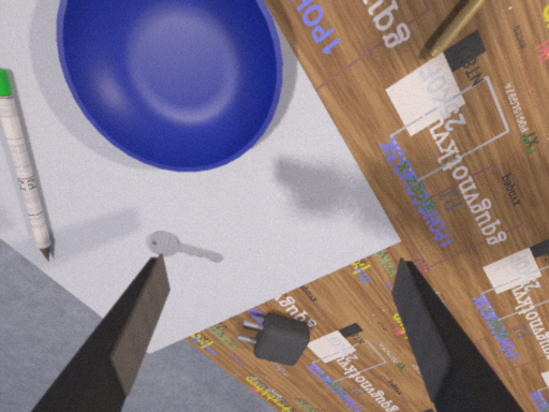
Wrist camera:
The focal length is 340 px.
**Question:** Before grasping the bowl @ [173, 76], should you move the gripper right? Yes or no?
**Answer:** No

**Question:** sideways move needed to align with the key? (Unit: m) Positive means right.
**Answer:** -0.080

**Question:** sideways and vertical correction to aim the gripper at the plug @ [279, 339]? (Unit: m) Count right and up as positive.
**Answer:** (0.000, -0.155)

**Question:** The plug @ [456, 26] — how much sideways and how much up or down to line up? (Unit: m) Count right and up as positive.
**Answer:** (0.088, 0.068)

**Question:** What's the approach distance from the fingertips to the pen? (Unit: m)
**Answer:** 0.108

